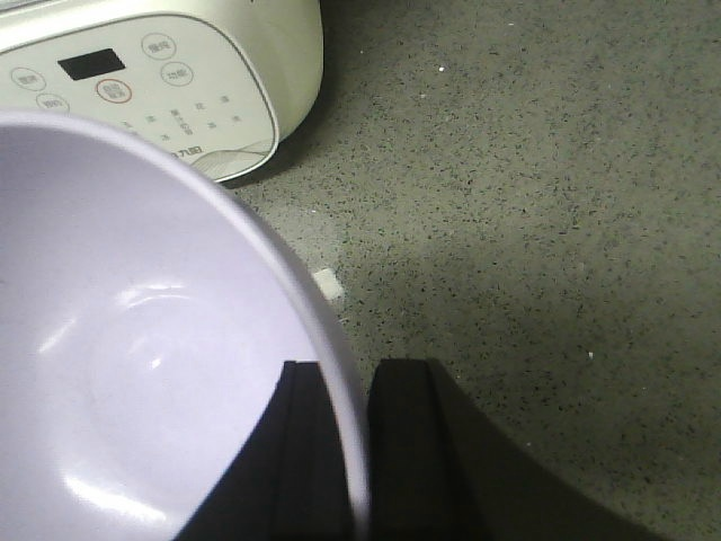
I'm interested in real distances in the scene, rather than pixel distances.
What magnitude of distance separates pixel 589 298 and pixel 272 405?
0.26m

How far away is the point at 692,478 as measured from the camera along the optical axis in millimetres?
268

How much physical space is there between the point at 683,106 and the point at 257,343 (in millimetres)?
332

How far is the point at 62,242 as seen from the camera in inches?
5.73

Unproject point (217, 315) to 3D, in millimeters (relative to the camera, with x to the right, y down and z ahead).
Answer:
(-39, 17, 152)

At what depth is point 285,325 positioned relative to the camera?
140 millimetres

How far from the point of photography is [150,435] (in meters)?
0.16

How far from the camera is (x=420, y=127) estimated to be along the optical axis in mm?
393

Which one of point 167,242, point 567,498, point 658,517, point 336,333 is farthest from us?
point 658,517

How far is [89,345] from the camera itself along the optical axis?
16.0 cm

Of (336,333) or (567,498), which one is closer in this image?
(567,498)

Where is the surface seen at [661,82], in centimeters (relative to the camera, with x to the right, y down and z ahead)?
(19.4, -11.0, 36.9)

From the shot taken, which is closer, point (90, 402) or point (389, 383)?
point (389, 383)

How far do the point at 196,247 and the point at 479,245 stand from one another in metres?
0.23

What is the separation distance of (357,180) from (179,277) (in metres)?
0.24

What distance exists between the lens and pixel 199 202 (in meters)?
0.13

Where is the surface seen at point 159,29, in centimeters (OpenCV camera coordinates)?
(-10.0, -11.0, 27.8)

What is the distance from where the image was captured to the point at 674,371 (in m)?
0.29

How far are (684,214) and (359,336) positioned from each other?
0.654 feet

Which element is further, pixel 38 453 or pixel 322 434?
pixel 38 453

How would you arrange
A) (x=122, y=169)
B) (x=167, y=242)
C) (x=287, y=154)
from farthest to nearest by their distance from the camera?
(x=287, y=154)
(x=167, y=242)
(x=122, y=169)

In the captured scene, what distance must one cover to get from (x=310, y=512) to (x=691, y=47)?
16.28 inches

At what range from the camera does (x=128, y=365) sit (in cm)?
15.9
